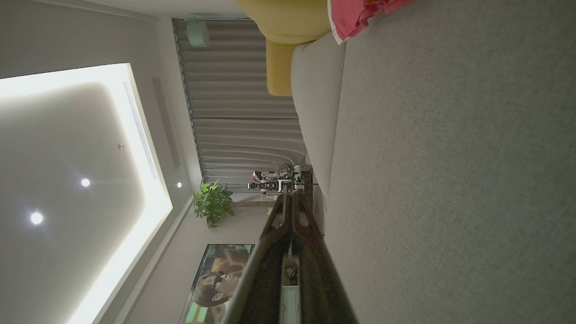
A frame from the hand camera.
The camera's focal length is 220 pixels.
Q: What's the distance between the garment seen at <360, 15> and the spot at <200, 90>?
A: 13.4ft.
Q: Is the garment seen at <360, 15> in front of the spot at <253, 63>, as seen from the camera?
A: Yes.
Q: The spot at <240, 76> is how far from the camera?
A: 11.9ft.
Q: Which is farther from the spot the photo was taken from, the spot at <200, 90> or the spot at <408, 89>?
A: The spot at <200, 90>.
Q: What depth does the camera see the spot at <524, 121> at?
A: 0.4ft.
